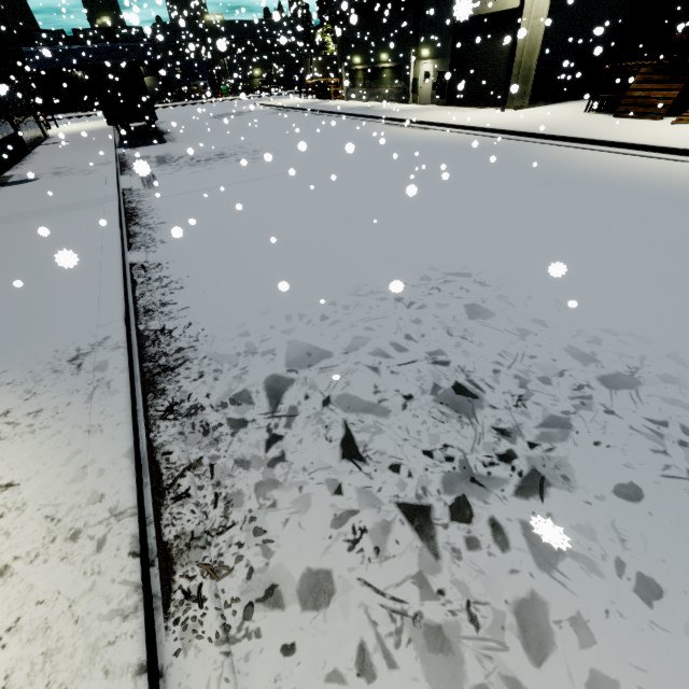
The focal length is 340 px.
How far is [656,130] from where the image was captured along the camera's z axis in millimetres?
12562

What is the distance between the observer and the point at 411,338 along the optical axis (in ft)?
14.9

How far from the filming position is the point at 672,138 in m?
11.4

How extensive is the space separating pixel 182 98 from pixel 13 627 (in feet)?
254

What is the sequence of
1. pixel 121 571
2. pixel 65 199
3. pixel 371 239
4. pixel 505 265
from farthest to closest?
pixel 65 199 > pixel 371 239 > pixel 505 265 > pixel 121 571

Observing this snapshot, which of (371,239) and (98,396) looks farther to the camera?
(371,239)

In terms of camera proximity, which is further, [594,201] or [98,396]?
[594,201]

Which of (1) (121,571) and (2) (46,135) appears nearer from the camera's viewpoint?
(1) (121,571)

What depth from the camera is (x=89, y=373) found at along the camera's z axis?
4059 millimetres

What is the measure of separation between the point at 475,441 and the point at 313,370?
1955 millimetres

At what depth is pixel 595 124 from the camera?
14.4 m

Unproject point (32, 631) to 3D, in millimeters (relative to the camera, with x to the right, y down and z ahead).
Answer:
(-1935, 1781, 2139)

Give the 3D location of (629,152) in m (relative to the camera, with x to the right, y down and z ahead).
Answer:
(9.21, -6.22, 11.15)

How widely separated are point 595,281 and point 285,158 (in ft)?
43.5

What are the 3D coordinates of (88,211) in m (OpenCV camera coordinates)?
(-7.03, -3.66, 9.48)

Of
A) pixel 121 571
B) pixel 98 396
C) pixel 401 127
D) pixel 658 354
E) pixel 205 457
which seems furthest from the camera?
pixel 401 127

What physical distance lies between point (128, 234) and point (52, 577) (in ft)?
26.4

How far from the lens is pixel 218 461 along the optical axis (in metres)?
3.30

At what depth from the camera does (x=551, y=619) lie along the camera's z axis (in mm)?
2213

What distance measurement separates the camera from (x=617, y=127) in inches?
533

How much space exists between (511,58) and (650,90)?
6.89 m

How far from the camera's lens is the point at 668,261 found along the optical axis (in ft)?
18.7

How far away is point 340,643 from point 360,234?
6.87 m
